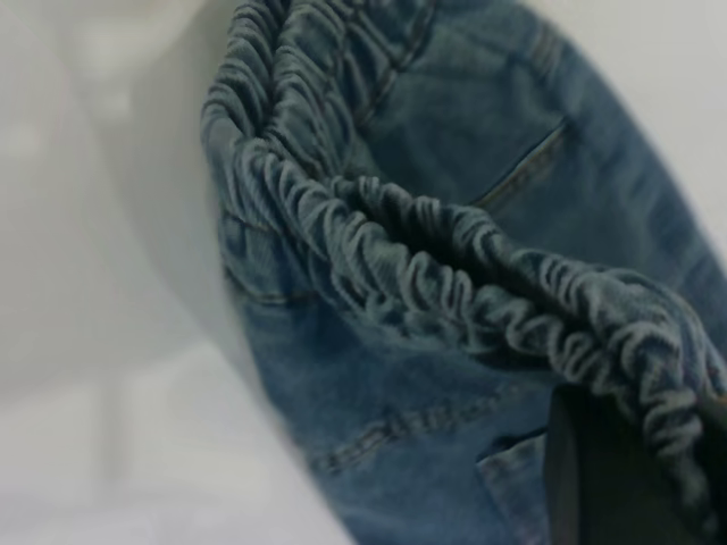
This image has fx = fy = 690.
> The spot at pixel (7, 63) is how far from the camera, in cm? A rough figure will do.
~25 centimeters
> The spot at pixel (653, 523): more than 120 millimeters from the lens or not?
No
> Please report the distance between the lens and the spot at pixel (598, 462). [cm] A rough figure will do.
~10 centimeters
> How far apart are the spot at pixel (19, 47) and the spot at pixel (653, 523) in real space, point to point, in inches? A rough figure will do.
~10 inches
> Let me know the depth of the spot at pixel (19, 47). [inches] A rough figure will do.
~10 inches
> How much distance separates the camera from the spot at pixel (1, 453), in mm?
~282 millimeters
